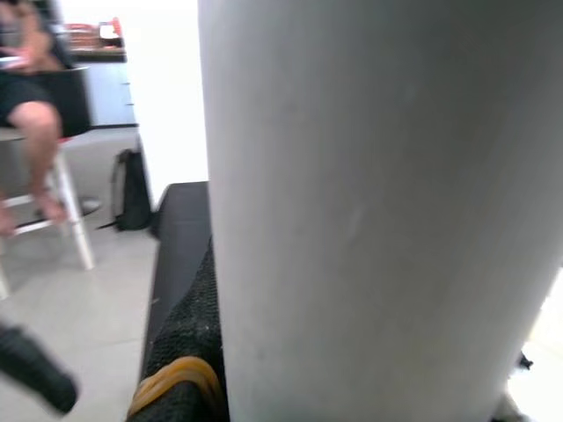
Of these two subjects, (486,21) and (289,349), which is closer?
(486,21)

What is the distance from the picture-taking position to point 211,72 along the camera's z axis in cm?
5.4

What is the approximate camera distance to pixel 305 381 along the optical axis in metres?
0.062

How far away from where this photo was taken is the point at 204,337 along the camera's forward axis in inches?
2.63

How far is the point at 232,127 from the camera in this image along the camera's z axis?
5.4 centimetres

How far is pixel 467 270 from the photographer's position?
51 mm

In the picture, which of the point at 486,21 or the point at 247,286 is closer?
the point at 486,21

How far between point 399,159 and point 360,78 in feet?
0.037

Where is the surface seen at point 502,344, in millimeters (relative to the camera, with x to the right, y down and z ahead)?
(38, 24, 62)

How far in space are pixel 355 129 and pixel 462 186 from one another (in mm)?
15

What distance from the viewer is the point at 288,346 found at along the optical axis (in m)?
0.060

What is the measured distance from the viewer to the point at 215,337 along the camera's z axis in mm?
68

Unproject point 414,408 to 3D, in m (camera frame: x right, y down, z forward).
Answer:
(0.024, 0.036, 0.064)

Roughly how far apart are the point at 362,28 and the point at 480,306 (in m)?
0.044

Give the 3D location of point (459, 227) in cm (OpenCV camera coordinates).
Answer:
(2.4, 0.3, 4.8)

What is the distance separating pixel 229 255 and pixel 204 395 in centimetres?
2.5

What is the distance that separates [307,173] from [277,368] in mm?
36

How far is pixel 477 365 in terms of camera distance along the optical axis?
0.204 feet

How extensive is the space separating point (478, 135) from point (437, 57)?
0.011 meters

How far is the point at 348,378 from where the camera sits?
6.1 centimetres
